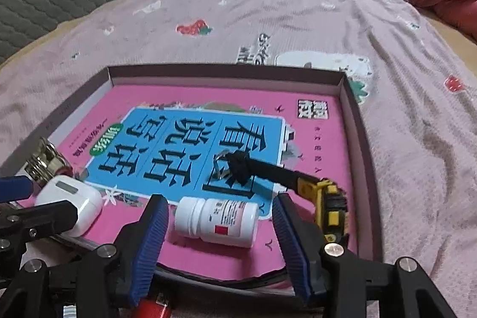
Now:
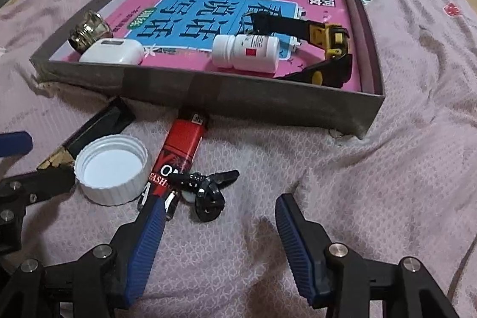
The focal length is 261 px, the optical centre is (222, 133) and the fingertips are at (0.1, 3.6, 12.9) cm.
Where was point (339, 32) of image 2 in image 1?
[334, 208]
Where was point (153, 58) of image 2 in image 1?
[113, 208]
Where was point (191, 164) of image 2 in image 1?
out of view
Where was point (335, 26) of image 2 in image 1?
[329, 192]
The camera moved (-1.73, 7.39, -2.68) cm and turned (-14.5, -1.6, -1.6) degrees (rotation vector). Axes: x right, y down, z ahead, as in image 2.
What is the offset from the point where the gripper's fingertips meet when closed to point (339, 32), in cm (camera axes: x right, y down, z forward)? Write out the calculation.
Match in image 1: (334, 208)
Lens distortion: too large to triangulate
Estimated depth: about 14.8 cm
Right of the camera: about 7.6 cm
Down from the camera: about -6.5 cm
Offset = (right, down, depth) - fingertips = (7.6, -6.5, 14.8) - (0.1, 3.6, 12.9) = (7.5, -10.1, 1.9) cm
Between the fingers? no
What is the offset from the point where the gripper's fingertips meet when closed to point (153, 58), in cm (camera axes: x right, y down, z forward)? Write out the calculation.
Match in image 1: (113, 208)
Lens distortion: too large to triangulate
Estimated depth: about 21.9 cm
Right of the camera: about -6.1 cm
Down from the camera: about -6.6 cm
Offset = (right, down, depth) - fingertips = (-6.1, -6.6, 21.9) - (0.1, 3.6, 12.9) = (-6.2, -10.2, 9.0) cm
Between the fingers? no
